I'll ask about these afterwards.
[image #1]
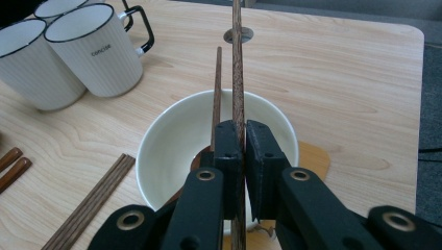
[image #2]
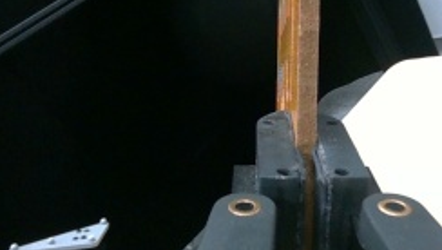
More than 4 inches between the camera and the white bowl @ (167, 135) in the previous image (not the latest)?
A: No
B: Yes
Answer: B
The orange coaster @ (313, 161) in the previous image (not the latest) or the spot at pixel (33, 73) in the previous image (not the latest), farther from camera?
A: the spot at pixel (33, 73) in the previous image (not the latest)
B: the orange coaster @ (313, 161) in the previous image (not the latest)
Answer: A
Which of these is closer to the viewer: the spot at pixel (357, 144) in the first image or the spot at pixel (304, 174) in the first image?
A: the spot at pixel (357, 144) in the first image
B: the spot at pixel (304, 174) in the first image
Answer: B
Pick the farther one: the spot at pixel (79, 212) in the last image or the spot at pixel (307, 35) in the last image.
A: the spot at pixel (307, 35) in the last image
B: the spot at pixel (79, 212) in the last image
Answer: B
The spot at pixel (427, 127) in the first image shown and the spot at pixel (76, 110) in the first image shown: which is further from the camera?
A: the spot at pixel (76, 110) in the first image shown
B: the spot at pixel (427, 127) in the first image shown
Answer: B
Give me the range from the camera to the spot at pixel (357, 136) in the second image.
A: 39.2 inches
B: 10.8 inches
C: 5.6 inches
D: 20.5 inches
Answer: D
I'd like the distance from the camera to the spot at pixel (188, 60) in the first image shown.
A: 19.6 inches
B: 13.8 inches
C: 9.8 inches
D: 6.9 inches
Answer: B
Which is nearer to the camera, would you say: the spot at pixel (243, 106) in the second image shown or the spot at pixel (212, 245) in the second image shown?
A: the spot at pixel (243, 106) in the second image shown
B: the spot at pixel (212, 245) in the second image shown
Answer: B
